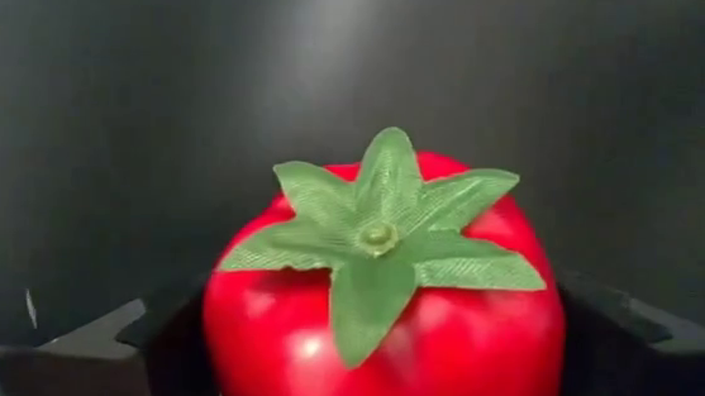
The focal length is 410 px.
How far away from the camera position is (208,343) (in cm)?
7.4

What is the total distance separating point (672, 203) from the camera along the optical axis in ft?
0.684

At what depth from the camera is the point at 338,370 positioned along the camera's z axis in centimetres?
6.2

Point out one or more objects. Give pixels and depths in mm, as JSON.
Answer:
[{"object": "red toy tomato", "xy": [385, 306], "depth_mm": 62}]

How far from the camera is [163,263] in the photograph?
16.0 cm

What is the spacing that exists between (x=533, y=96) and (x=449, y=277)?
15.3cm

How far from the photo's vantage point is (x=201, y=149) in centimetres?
16.0

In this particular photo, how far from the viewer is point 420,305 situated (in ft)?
0.213

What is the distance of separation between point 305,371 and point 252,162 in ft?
0.376

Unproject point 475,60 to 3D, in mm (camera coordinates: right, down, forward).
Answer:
(54, -61, 182)

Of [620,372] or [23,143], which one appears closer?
[620,372]

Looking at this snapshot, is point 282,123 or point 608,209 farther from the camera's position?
point 608,209

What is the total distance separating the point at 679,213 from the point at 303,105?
19.4 cm

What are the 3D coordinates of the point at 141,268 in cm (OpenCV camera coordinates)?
(-8.4, 2.8, 15.8)

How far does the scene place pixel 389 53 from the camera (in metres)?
0.174

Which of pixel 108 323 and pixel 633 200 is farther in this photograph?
pixel 633 200

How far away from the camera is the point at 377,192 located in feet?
0.255

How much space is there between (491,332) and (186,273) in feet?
0.431
